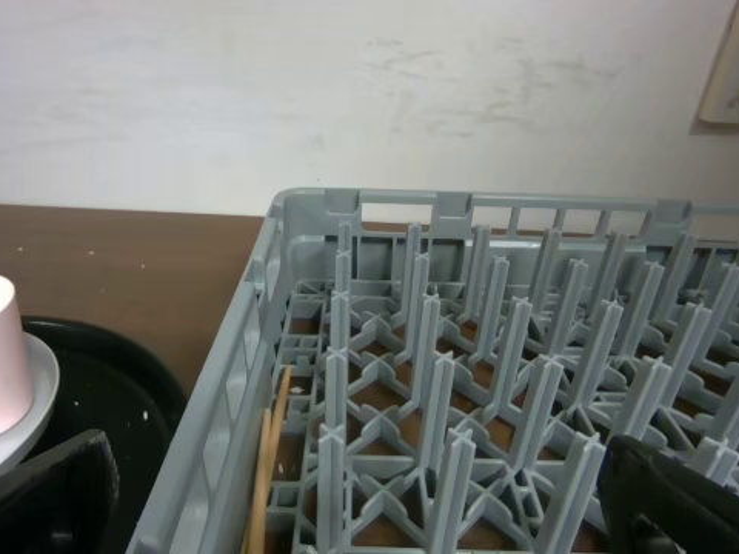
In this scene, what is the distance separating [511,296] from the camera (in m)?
0.46

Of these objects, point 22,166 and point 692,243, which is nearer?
point 692,243

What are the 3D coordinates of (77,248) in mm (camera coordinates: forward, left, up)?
(530, 319, 31)

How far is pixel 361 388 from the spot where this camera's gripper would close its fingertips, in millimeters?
257

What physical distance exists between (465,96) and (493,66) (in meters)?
0.04

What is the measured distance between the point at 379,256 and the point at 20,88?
473mm

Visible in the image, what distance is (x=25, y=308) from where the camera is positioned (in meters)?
0.43

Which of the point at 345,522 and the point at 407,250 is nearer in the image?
the point at 345,522

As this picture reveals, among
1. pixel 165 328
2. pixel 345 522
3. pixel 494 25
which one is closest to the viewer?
pixel 345 522

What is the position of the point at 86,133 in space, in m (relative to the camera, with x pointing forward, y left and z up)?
(0.585, 0.341, 0.174)

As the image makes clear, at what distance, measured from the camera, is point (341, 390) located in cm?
25.4

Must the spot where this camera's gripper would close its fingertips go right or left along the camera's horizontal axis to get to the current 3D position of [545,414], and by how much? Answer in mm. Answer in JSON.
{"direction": "right", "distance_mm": 98}

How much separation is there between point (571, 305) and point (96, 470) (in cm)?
35.4

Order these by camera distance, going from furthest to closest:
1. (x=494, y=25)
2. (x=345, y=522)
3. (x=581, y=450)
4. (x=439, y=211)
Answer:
(x=494, y=25)
(x=439, y=211)
(x=345, y=522)
(x=581, y=450)

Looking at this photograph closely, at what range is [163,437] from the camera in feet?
0.99

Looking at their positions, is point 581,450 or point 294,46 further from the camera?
point 294,46

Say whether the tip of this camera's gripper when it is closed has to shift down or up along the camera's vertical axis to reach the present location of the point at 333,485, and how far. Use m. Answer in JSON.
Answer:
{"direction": "down", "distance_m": 0.055}

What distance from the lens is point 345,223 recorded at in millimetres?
446

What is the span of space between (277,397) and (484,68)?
1.358 feet

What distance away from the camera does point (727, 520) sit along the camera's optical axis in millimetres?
66

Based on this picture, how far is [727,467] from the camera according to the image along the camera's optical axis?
0.683 ft

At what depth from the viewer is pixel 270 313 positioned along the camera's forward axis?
33.4cm

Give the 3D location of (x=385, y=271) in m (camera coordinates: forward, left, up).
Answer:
(0.467, -0.015, 0.005)

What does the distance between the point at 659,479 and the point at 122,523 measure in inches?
10.37

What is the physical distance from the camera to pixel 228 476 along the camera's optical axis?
22.4 centimetres

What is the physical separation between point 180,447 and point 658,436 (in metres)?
0.28

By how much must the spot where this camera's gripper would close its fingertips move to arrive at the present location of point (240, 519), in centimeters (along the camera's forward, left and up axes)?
(14.6, 5.9, -8.4)
